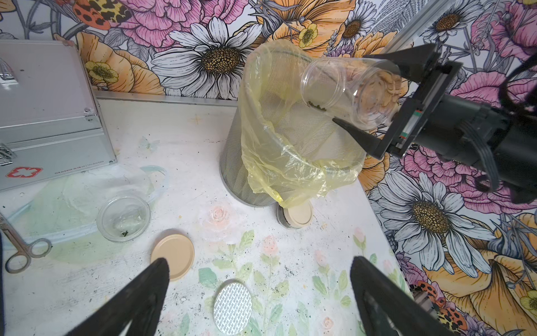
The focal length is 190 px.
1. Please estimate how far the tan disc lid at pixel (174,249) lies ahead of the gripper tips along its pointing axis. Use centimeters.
20.5 cm
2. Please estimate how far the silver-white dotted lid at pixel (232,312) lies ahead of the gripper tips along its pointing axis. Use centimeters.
14.9 cm
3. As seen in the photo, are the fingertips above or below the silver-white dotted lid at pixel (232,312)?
above
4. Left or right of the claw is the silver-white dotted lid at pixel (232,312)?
left
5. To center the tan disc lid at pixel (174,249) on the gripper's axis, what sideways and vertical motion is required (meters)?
left by 0.179 m, down by 0.231 m
